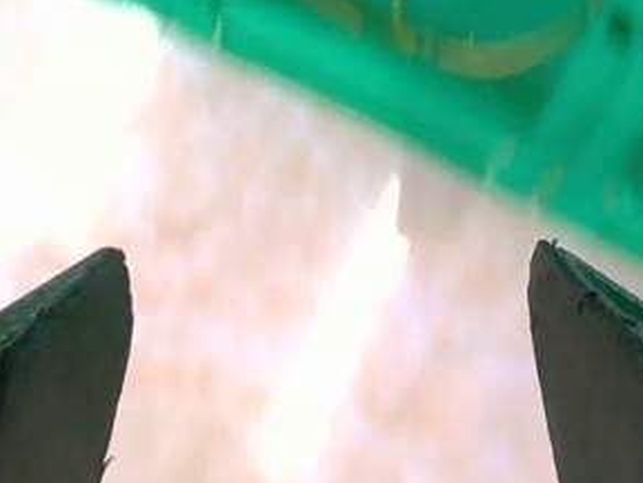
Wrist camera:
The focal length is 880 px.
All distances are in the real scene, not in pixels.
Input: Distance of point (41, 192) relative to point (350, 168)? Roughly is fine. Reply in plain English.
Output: Straight line: 12cm.
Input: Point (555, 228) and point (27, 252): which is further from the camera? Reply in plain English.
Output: Point (27, 252) is deeper.
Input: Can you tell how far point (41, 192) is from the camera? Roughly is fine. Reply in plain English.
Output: The depth is 32cm.
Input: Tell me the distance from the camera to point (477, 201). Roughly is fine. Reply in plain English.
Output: Close to 28cm.
